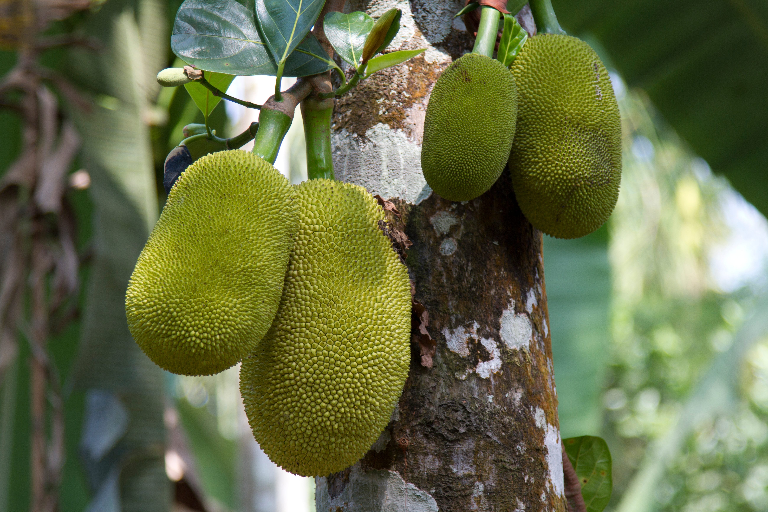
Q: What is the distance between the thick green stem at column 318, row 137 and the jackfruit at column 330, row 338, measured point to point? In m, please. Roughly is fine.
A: Around 0.30 m.
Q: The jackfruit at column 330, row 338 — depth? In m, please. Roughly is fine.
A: Roughly 1.06 m from the viewpoint.
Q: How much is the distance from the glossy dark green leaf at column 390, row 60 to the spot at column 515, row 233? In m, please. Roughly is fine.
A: My estimate is 0.29 m.
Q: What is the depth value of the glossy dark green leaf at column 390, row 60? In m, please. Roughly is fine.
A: The glossy dark green leaf at column 390, row 60 sits about 1.17 m away.
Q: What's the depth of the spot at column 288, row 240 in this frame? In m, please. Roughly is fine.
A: Somewhere near 1.11 m.
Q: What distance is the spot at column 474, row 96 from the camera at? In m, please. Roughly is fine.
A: It's about 1.14 m away.
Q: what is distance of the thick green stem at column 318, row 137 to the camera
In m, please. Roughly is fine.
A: 1.23 m or so.
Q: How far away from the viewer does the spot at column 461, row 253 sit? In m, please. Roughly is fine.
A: The depth is 1.22 m.
